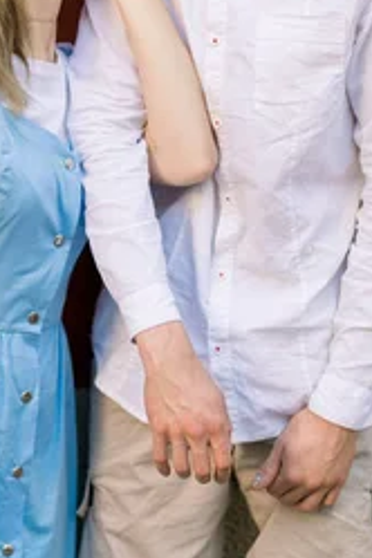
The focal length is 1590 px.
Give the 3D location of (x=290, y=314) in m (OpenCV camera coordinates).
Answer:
(0.17, 0.06, 2.62)

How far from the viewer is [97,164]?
2587 mm

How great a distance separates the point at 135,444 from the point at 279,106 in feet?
2.07

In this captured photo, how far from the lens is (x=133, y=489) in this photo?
2748 mm

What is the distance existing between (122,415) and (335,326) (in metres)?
0.41

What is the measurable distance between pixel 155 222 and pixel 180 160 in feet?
0.36

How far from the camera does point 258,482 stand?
2642mm

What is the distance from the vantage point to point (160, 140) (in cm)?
258

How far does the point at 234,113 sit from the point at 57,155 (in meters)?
0.30

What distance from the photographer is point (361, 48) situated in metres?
2.57

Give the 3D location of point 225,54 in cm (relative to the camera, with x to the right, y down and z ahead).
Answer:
(6, -37, 259)

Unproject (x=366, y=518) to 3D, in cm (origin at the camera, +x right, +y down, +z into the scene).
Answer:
(30, 40, 270)

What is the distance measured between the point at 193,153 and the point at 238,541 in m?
0.83

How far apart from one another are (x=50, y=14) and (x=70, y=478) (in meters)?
0.79

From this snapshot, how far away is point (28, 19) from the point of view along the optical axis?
102 inches

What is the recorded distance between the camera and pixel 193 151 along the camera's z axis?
8.47ft

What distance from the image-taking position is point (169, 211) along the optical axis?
2706mm

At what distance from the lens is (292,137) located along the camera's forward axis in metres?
2.57
